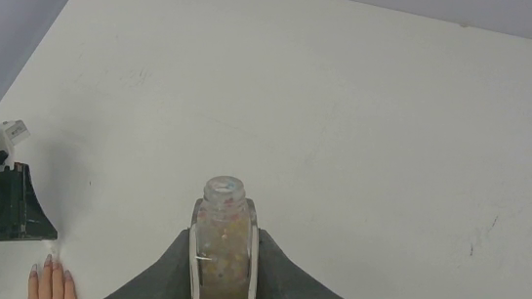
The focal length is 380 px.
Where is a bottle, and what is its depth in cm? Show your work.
Location: (224, 229)
Edges: (190, 253), (257, 253)
Apparent span = 257 - 190 = 67 px
Actual span ~ 2.0 cm
Distance from the camera = focal length * actual span / apparent span = 380 * 2.0 / 67 = 11.3 cm
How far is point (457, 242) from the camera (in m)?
0.438
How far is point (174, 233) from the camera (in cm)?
53.7
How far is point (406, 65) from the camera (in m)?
0.516
